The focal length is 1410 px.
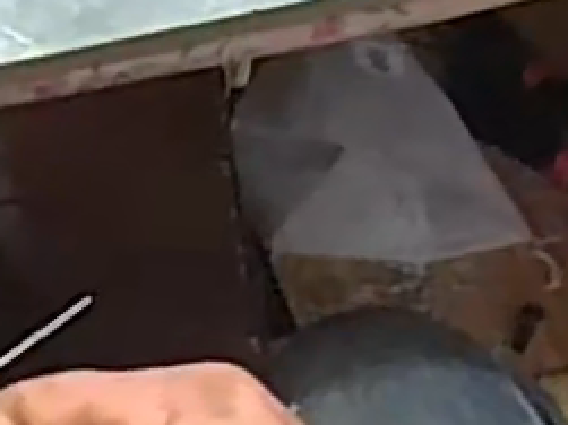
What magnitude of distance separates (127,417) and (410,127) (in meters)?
0.900

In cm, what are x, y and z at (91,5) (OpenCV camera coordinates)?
(-5.3, -5.7, 38.4)

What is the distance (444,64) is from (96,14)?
2.993ft

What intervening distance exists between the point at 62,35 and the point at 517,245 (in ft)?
2.805

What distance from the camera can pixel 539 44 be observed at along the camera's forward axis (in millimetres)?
1245

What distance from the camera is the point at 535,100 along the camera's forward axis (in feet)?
4.095

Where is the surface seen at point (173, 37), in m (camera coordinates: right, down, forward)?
(-0.030, -0.048, 0.385)

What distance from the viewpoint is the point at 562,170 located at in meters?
1.239

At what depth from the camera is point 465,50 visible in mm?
1264

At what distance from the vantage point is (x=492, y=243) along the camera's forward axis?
1160 mm

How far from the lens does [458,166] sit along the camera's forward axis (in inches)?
45.07

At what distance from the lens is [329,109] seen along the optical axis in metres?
1.146

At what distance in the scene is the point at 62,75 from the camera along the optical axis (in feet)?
1.271

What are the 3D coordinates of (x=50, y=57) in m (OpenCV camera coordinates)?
(-0.064, -0.042, 0.382)

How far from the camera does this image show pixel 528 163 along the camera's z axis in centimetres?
125.6
